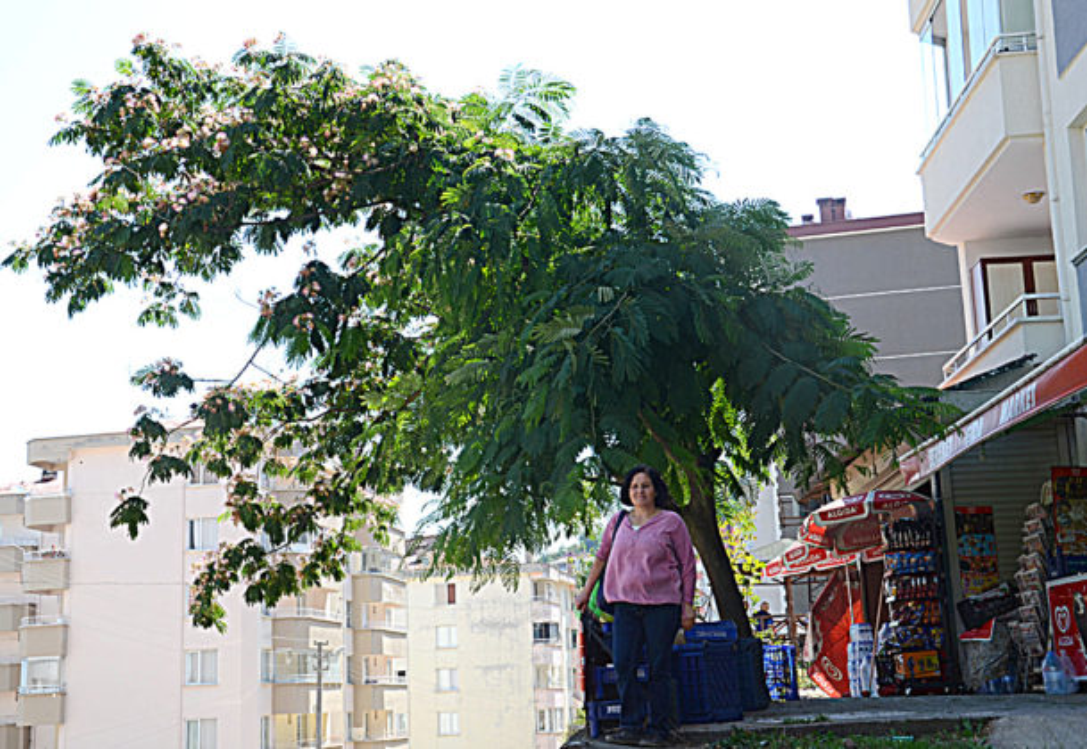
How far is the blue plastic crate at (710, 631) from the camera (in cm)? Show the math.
Edge pixels: (683, 633), (737, 631)
Physical size ≈ 38.8 cm
Apparent size = √((737 - 683)² + (633 - 631)²) = 54 px
Focal length ≈ 1410 px
Distance = focal length · physical size / apparent size = 1410 · 38.8 / 54 = 1013.1 cm
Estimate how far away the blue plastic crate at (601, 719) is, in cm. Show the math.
Edge pixels: (599, 701), (599, 737)
Physical size ≈ 25.1 cm
Apparent size = 737 - 701 = 36 px
Distance = focal length · physical size / apparent size = 1410 · 25.1 / 36 = 983.1 cm
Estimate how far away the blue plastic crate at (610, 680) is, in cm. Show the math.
Edge pixels: (594, 679), (647, 679)
Physical size ≈ 36.5 cm
Apparent size = 647 - 594 = 53 px
Distance = focal length · physical size / apparent size = 1410 · 36.5 / 53 = 971.0 cm
